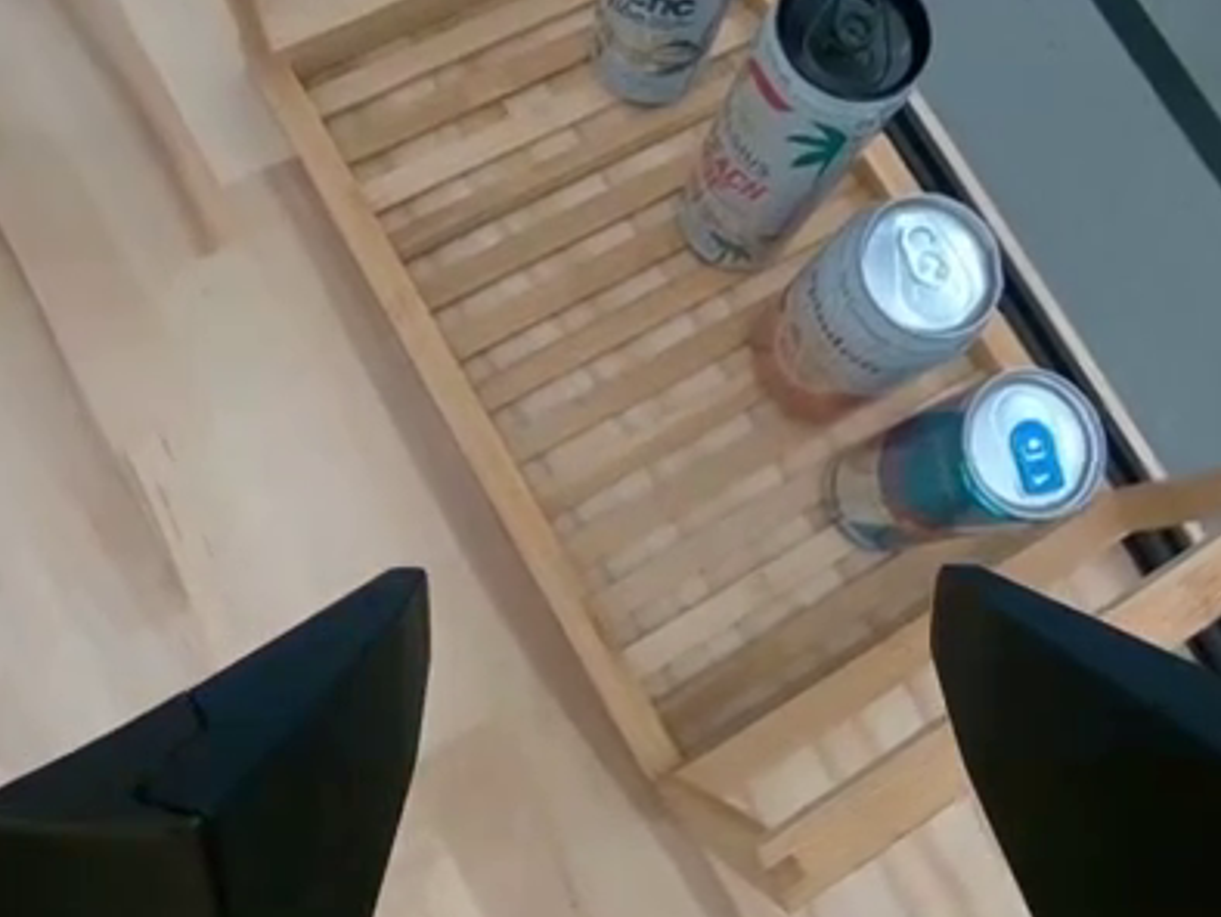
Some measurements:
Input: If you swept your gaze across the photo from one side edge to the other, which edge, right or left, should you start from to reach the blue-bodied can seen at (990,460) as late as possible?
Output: left
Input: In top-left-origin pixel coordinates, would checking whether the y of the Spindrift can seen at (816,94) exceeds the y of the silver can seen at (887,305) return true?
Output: no
